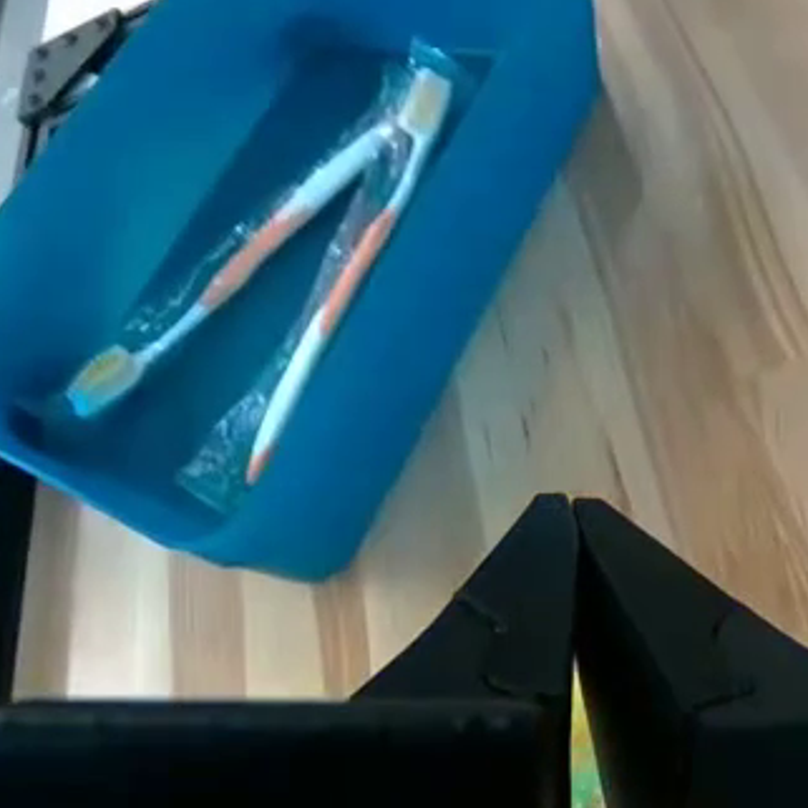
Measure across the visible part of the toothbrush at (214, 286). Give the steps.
Real size: about 16.6 cm
Edge pixels: (73, 406), (388, 140)
Apparent size = sqrt((388 - 73)^2 + (406 - 140)^2) = 412 px
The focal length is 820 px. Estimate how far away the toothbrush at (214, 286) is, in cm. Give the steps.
Distance = focal length * real size / apparent size = 820 * 16.6 / 412 = 33.0 cm
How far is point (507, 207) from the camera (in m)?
0.289
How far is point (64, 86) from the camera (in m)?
0.431
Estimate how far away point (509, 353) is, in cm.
28.8
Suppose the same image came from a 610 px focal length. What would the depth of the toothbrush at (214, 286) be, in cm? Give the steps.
Distance = focal length * real size / apparent size = 610 * 16.6 / 412 = 24.6 cm
